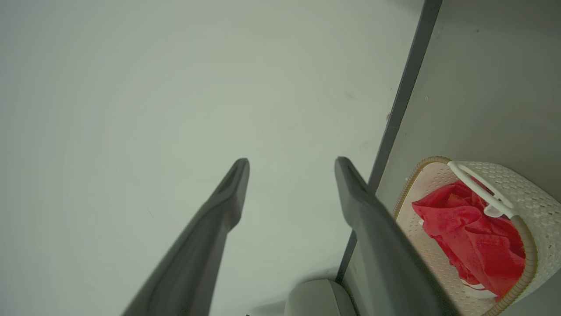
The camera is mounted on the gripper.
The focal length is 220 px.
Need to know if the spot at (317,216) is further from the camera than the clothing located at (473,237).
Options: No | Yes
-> Yes
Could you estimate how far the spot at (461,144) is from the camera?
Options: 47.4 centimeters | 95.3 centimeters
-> 47.4 centimeters
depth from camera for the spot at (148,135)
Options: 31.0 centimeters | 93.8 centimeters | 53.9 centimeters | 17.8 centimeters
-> 53.9 centimeters
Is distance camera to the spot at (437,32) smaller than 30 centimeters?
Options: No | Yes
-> No
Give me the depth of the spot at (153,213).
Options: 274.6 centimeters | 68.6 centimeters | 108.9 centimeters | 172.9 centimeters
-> 68.6 centimeters
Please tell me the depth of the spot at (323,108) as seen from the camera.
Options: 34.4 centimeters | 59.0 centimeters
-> 59.0 centimeters
